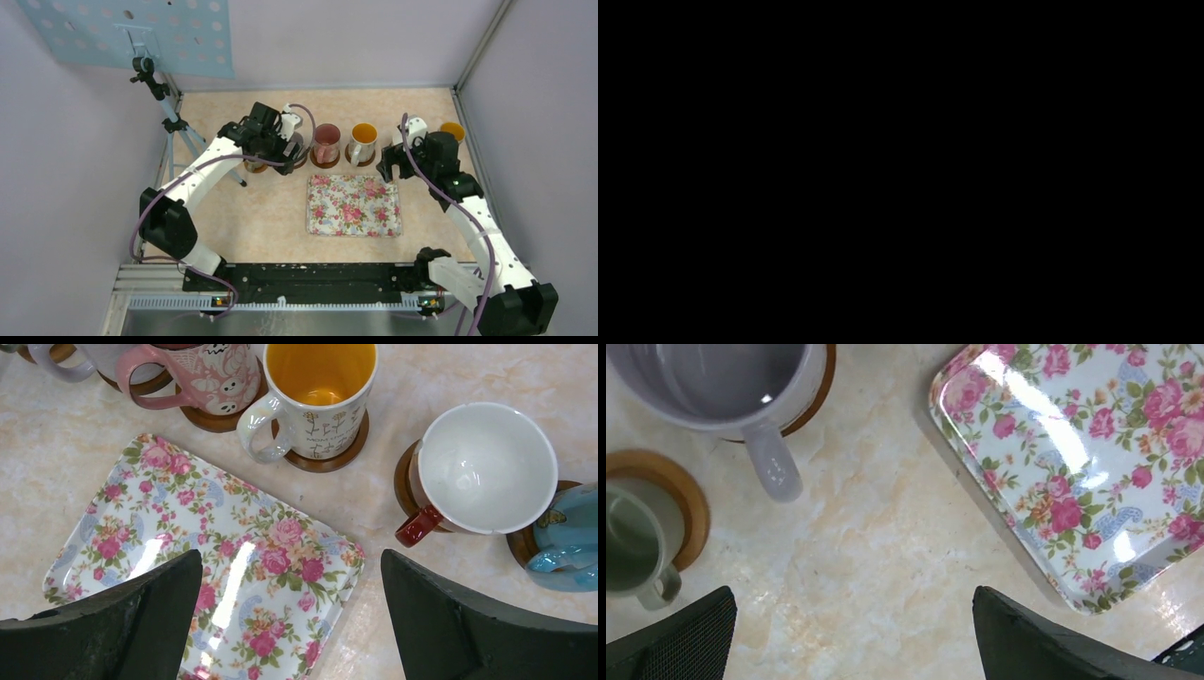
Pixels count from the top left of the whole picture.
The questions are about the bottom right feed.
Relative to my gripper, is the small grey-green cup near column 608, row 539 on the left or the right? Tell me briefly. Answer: Left, I think.
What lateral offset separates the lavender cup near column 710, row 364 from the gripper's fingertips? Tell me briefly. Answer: Just about 88 millimeters left.
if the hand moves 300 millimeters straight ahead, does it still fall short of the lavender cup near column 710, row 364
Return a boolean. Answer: False
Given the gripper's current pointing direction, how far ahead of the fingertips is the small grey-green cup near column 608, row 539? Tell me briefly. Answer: About 90 millimeters, forward only.
